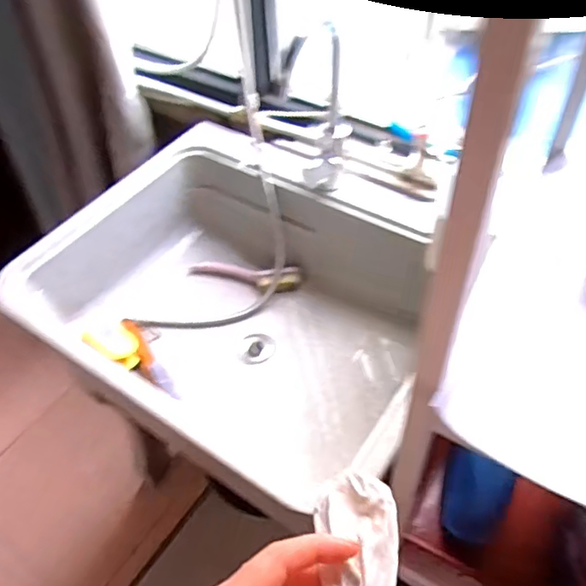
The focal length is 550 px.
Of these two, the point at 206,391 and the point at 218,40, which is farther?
the point at 218,40

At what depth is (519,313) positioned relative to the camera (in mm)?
547

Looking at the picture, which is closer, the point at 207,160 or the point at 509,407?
the point at 509,407

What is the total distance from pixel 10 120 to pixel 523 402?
61.34 inches

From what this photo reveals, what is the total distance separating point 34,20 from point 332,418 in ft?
3.45

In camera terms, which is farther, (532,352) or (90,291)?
(90,291)

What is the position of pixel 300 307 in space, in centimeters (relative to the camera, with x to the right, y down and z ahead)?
(1.4, 2.9, 107.4)

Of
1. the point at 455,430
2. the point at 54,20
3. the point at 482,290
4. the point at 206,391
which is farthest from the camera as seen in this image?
the point at 54,20

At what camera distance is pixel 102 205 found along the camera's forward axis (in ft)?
3.33

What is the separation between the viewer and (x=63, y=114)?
1345 mm

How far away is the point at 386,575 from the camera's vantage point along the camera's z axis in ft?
1.03

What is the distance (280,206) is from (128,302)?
1.137ft

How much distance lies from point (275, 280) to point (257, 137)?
273 millimetres

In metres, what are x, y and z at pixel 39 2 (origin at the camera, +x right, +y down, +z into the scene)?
(-0.536, -0.616, 1.173)

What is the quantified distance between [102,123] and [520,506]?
121.5cm

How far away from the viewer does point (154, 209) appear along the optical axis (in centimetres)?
112.7

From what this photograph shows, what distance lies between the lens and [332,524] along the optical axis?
32.9 centimetres

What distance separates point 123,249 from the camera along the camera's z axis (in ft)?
3.59

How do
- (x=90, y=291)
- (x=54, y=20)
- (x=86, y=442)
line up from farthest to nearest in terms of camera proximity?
(x=86, y=442) > (x=54, y=20) > (x=90, y=291)

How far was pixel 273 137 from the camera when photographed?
1.10m

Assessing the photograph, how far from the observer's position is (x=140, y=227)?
111.3 cm

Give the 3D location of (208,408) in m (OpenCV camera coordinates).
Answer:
(-0.143, 0.197, 0.945)

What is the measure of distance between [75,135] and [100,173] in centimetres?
11.0
